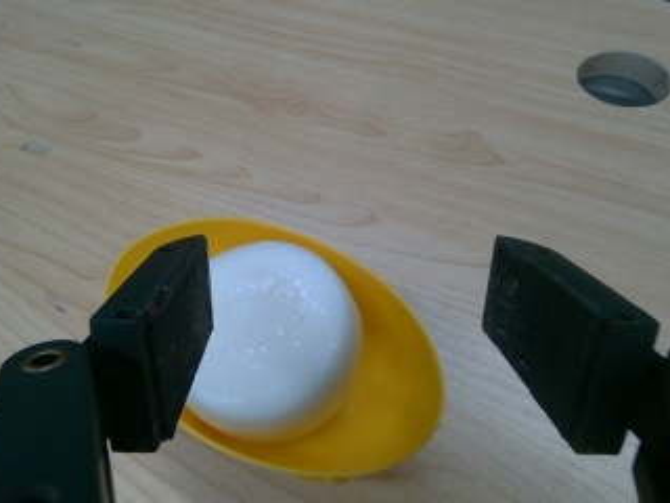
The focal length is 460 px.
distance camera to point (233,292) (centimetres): 15
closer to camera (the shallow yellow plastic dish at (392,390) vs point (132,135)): shallow yellow plastic dish at (392,390)
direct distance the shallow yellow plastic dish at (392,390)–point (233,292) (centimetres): 6
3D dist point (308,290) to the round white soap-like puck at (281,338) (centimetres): 2
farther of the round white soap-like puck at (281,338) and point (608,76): point (608,76)
